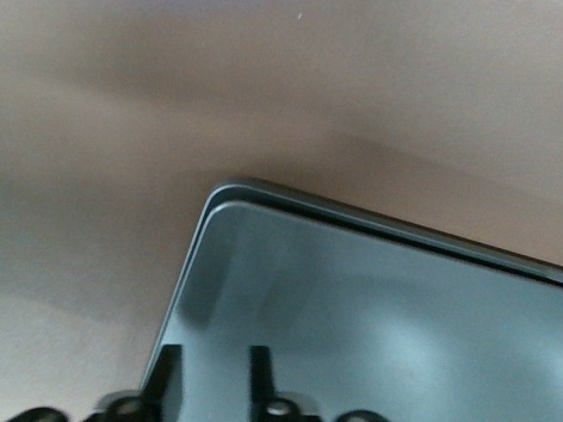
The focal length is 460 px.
left-right and up-down from the tool axis to the lid seen at (394, 326):
70 mm right, 10 mm up
the lid seen at (394, 326) forward offset from the gripper tips along the gripper's pointing direction:
19 mm
